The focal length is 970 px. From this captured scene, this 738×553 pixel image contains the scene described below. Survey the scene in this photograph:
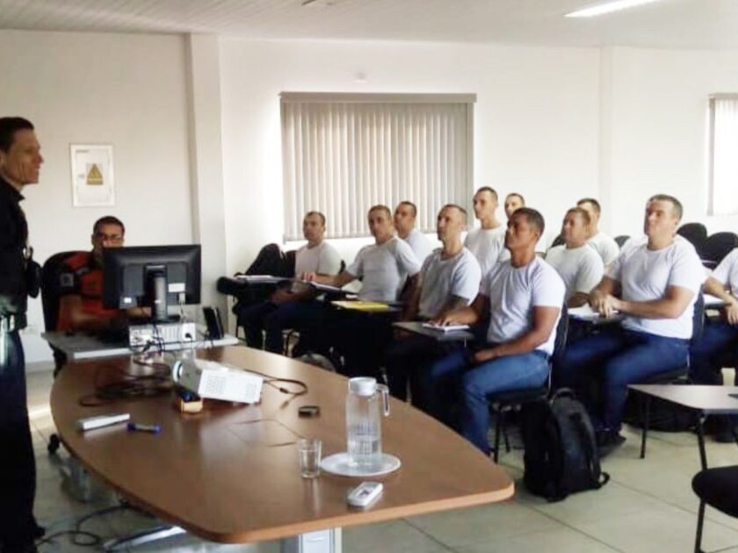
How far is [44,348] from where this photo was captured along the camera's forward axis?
27.0ft

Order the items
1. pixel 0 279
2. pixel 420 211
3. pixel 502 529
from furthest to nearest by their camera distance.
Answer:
pixel 420 211 > pixel 502 529 > pixel 0 279

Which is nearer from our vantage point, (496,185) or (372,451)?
(372,451)

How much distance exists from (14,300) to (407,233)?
14.8 ft

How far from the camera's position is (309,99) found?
29.1 feet

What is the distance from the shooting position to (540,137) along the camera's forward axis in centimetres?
992

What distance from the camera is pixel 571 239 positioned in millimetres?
6324

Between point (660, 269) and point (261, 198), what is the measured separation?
14.6 ft

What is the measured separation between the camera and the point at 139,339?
4.12 metres

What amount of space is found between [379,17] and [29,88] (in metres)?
2.90

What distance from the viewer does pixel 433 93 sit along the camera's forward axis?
30.7ft

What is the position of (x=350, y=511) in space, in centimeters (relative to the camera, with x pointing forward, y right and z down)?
(220, -4, 53)

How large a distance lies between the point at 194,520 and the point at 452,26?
270 inches

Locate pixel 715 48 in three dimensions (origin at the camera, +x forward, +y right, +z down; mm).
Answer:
(10392, 3757, -2471)

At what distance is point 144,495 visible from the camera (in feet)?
7.63

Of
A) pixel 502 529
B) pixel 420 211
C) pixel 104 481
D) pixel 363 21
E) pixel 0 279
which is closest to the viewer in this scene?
pixel 104 481

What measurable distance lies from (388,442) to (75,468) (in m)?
2.58

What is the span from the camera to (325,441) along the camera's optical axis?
2783mm

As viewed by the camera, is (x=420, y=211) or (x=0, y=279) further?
(x=420, y=211)

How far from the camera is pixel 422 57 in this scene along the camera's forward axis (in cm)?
931

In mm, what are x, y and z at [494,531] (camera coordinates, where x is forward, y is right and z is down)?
(4074, 529, 1078)

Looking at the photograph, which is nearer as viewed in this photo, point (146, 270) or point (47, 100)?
point (146, 270)

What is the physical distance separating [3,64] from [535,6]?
14.0 ft
